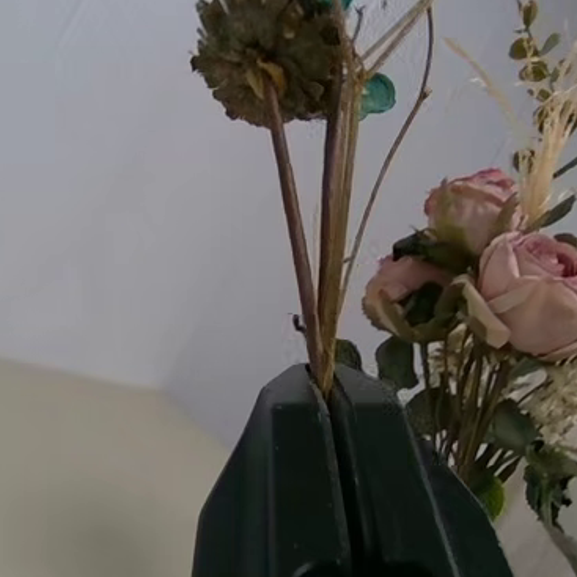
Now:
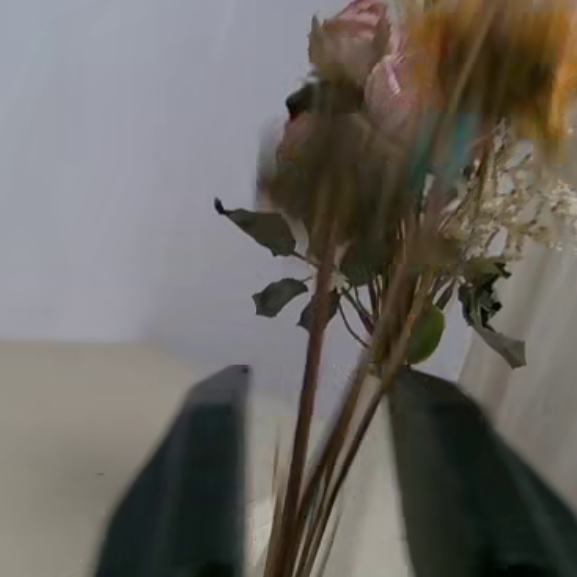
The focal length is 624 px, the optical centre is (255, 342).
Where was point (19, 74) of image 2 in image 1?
[109, 120]
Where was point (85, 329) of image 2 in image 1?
[106, 370]
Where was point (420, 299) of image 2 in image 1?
moved
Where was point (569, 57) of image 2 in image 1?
moved
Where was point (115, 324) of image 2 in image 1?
[136, 371]
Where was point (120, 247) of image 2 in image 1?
[160, 298]
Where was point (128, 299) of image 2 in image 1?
[154, 349]
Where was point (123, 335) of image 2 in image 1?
[141, 383]
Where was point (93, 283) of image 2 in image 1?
[126, 327]
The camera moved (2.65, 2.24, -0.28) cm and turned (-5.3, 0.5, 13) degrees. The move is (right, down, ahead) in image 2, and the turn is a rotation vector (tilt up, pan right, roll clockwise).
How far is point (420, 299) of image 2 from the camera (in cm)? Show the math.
In image 1: it moved, so can't triangulate
Estimated depth: about 10.5 cm
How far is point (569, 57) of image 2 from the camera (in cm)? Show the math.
In image 1: it moved, so can't triangulate
Estimated depth: about 10.2 cm
